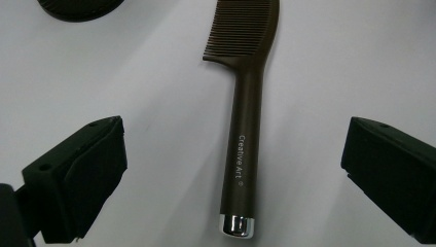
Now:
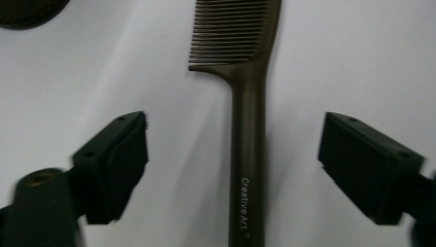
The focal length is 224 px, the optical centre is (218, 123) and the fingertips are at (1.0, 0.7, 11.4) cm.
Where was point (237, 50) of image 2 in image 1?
[243, 44]
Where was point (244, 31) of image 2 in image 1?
[250, 28]
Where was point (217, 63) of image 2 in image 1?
[226, 54]
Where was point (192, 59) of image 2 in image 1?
[207, 51]
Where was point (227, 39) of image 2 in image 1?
[236, 34]
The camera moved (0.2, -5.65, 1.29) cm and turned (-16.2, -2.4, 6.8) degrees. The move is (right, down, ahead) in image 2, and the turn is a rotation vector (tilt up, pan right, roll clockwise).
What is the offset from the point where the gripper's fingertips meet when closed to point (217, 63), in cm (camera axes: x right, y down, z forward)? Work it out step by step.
In image 1: (226, 54)
Lens distortion: small
Without the rotation = (226, 54) rotated by (16.2, 2.4, -6.8) degrees = (224, -25)
Parallax in y = -25 - 63 = -88 px
Pixels from centre = -25 - 123 = -148 px
Depth = (focal length · move down - pixels from centre · move ahead) / parallax = (224 · (-5.65) - (-148) · 1.29) / (-88) = (-1265.6 - (-190.92)) / (-88) = -1074.68 / (-88) = 12.2 cm
Right of the camera = (x - centre x) · depth / focal length = (217 - 218) · 12.2 / 224 = -0.1 cm
Down from the camera = (y - centre y) · depth / focal length = (63 - 123) · 12.2 / 224 = -3.3 cm
Offset = (right, down, depth) - fingertips = (-0.1, -3.3, 12.2) - (1.0, 0.7, 11.4) = (-1.1, -4.0, 0.8) cm
Between the fingers? no
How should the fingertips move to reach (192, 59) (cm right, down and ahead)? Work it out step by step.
In image 1: (207, 51)
Lens distortion: small
Without the rotation = (207, 51) rotated by (16.2, 2.4, -6.8) degrees = (202, -26)
Parallax in y = -26 - 59 = -85 px
Pixels from centre = -26 - 123 = -149 px
Depth = (focal length · move down - pixels from centre · move ahead) / parallax = (224 · (-5.65) - (-149) · 1.29) / (-85) = (-1265.6 - (-192.21)) / (-85) = -1073.39 / (-85) = 12.6 cm
Right of the camera = (x - centre x) · depth / focal length = (192 - 218) · 12.6 / 224 = -1.5 cm
Down from the camera = (y - centre y) · depth / focal length = (59 - 123) · 12.6 / 224 = -3.6 cm
Offset = (right, down, depth) - fingertips = (-1.5, -3.6, 12.6) - (1.0, 0.7, 11.4) = (-2.5, -4.3, 1.2) cm
Between the fingers? no
